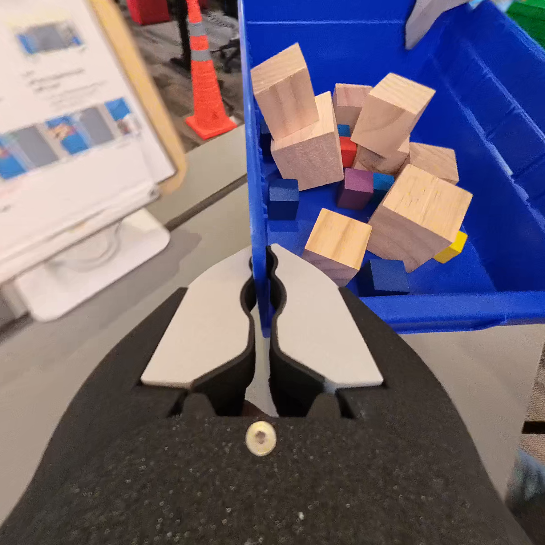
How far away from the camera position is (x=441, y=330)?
16.7cm

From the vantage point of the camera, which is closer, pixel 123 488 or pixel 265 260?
pixel 123 488

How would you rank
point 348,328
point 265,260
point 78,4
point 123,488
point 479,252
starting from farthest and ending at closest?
point 78,4, point 479,252, point 265,260, point 348,328, point 123,488

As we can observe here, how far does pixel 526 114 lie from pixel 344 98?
140mm

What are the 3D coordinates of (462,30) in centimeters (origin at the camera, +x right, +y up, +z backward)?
(17.2, 22.2, -22.6)

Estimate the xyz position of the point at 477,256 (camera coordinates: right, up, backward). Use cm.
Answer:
(17.4, 1.4, -21.7)

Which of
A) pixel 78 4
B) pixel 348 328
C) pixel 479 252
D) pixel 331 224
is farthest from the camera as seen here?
pixel 78 4

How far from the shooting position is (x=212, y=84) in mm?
1611

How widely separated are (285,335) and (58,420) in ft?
1.230

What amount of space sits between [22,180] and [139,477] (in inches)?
13.40

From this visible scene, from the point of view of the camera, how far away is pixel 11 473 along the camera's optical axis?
0.873 feet

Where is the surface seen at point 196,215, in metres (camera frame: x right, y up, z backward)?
(-0.151, 0.114, -0.482)

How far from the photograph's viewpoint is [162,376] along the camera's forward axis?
0.210ft

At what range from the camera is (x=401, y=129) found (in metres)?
0.188

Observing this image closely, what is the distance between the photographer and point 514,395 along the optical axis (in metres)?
0.349

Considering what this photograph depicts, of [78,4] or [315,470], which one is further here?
[78,4]

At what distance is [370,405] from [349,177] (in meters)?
0.198

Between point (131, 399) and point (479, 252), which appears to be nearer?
point (131, 399)

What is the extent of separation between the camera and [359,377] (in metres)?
0.066

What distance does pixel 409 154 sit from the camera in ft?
0.708

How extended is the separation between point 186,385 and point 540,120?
0.270m

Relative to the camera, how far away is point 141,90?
300mm

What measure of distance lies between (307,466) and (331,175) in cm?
21.3
